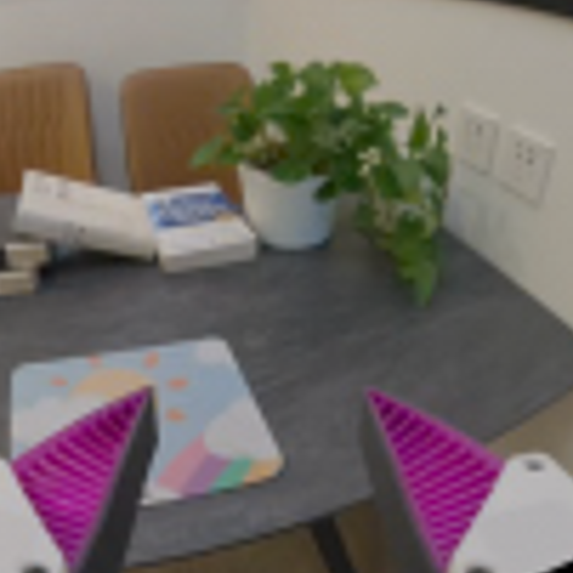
1. Depth reading at the surface at (195,553)? Answer in centimeters.
Looks like 36.8 cm.
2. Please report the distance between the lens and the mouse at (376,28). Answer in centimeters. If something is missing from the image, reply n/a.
n/a
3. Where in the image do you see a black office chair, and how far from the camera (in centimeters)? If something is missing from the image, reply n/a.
n/a
4. What's the depth to the leafy potted plant at (337,138)? Answer in centimeters. If something is missing from the image, reply n/a.
The depth is 59.4 cm.
